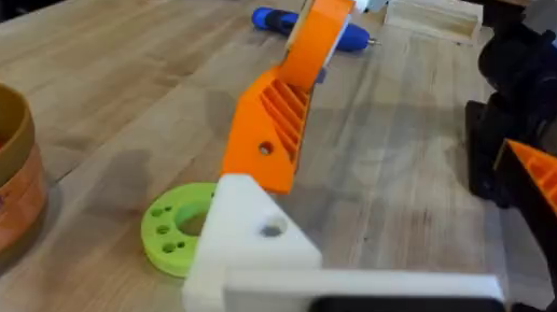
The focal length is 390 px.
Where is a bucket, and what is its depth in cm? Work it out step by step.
Location: (12, 194)
Endpoints: (11, 89), (11, 263)
Apparent size = 263 - 89 = 174 px
Physical size ≈ 12.9 cm
Depth = focal length * physical size / apparent size = 390 * 12.9 / 174 = 28.9 cm
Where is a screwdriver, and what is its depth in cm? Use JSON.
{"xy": [275, 20], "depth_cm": 68.1}
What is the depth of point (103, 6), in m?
0.692
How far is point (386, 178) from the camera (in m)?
0.421
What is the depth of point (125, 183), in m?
0.369
